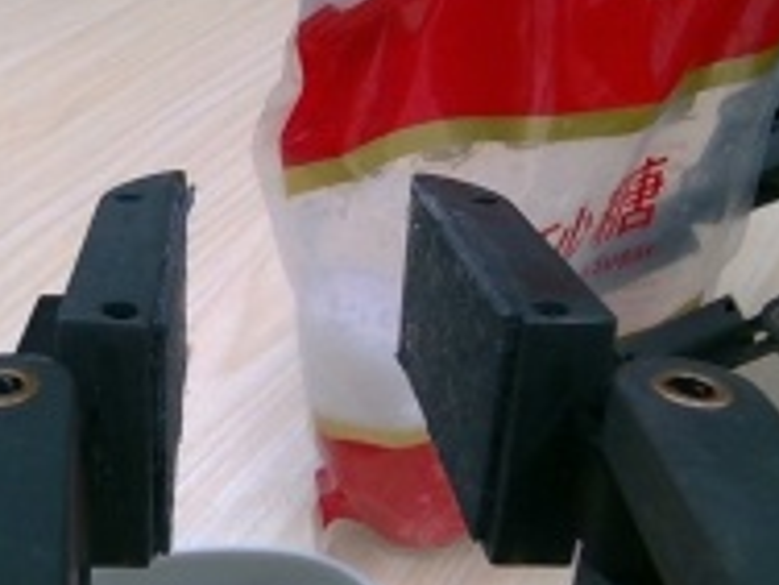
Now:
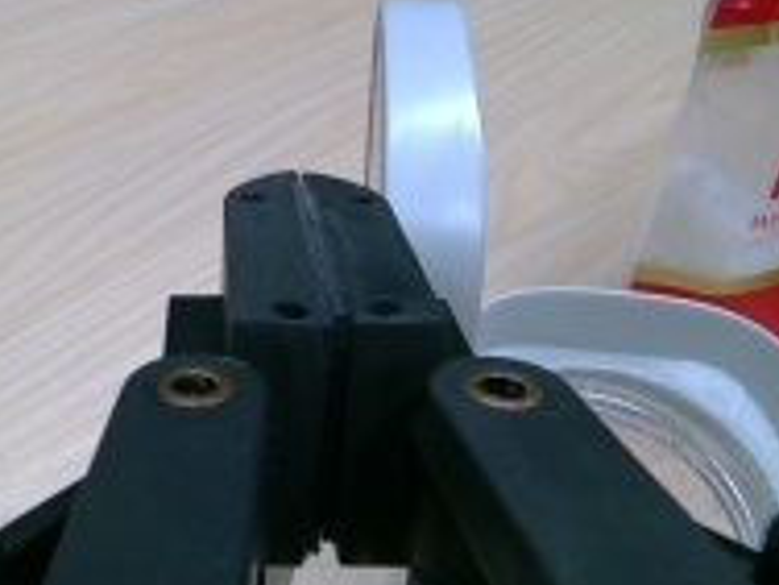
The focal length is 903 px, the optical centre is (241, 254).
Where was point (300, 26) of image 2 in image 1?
[39, 124]
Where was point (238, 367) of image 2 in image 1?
on the gripper
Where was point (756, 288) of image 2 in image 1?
hidden
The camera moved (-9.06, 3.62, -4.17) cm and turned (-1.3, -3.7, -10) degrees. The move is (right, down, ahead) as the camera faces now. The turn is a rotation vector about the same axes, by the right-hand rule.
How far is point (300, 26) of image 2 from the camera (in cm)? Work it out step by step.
Same point in image 1: (39, 124)
Lens distortion: small
Corrected for the turn = (39, 124) rotated by (1.3, 3.7, 10) degrees = (126, 77)
Shift in x = 126 - 300 = -174 px
Pixels from centre = 126 - 241 = -115 px
Depth = (focal length * move right - pixels from centre * move ahead) / shift = (903 * (-9.06) - (-115) * (-4.17)) / (-174) = (-8181.18 - 479.55) / (-174) = -8660.73 / (-174) = 49.8 cm
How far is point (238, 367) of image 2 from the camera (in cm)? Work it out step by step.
Same point in image 1: it moves with the camera, so can't triangulate
Depth ~ 7.9 cm
